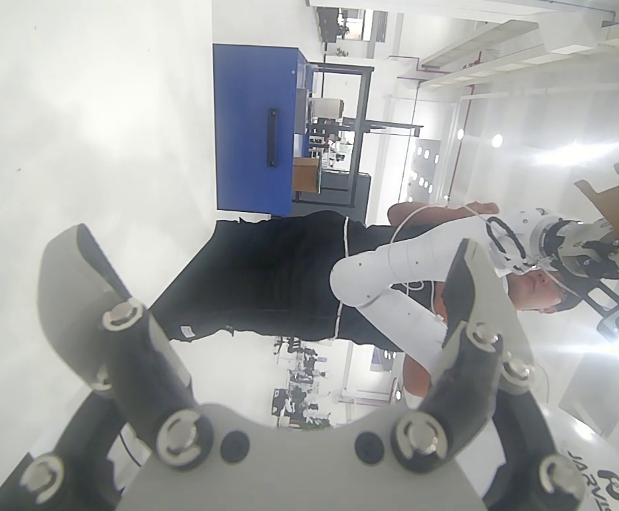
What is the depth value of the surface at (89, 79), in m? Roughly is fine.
It's about 0.28 meters away.
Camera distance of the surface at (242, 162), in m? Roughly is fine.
About 0.77 meters from the camera.
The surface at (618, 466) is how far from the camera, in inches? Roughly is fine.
Estimated at 13 inches.
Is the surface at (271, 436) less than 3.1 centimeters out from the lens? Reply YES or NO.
NO
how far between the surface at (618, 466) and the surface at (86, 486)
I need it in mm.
I'd say 490 millimeters.
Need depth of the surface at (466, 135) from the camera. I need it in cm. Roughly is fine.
Close to 673 centimeters.
